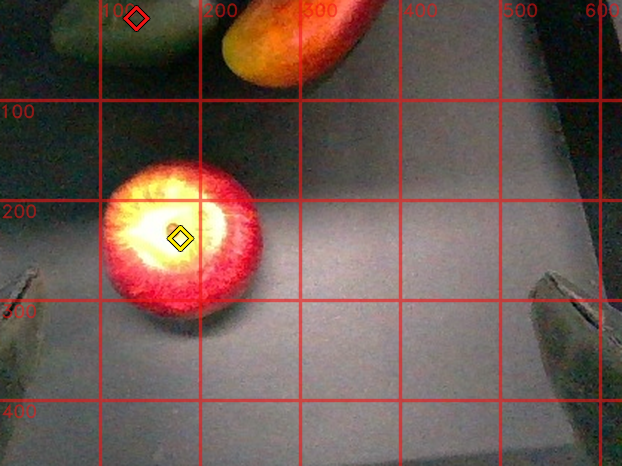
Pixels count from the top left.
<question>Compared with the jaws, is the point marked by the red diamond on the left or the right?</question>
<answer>It's left for the point marked by the red diamond.</answer>
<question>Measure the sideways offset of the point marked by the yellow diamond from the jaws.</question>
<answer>Something like 1.4 inches left.</answer>
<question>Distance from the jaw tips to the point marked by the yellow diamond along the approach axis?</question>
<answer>5.5 inches in the pointing direction.</answer>
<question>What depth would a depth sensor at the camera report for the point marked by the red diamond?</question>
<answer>Somewhere near 13.1 inches.</answer>
